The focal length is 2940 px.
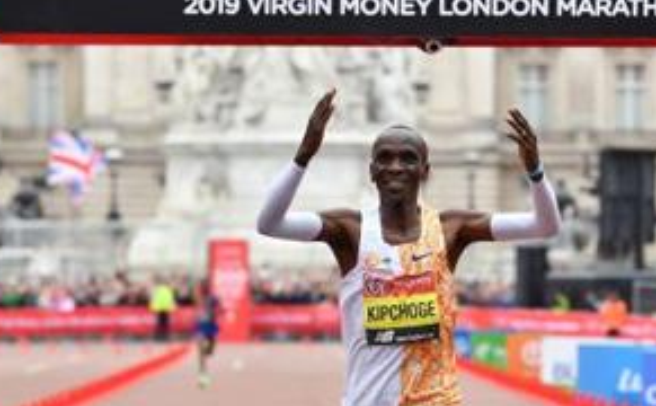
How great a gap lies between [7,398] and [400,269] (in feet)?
98.6

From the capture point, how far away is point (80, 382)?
46.5 metres

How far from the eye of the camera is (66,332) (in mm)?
76010

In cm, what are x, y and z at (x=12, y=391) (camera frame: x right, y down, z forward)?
(-457, 273, 4268)

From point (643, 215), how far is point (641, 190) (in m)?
0.72

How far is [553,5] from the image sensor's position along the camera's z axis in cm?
1261

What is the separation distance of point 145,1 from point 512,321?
46.8m

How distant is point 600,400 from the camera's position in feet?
111

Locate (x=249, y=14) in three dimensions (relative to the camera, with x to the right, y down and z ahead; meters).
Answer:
(-0.34, -0.81, 12.60)

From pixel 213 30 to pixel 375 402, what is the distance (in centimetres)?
259

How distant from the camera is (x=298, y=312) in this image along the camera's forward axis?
2993 inches

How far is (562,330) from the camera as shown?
52.2 meters

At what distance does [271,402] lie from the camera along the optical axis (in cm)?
3863

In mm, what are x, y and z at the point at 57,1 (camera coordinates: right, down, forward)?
(-1157, -863, 12625)

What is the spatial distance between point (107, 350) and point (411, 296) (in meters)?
56.6

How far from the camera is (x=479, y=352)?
177 ft

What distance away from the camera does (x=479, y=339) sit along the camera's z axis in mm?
54502
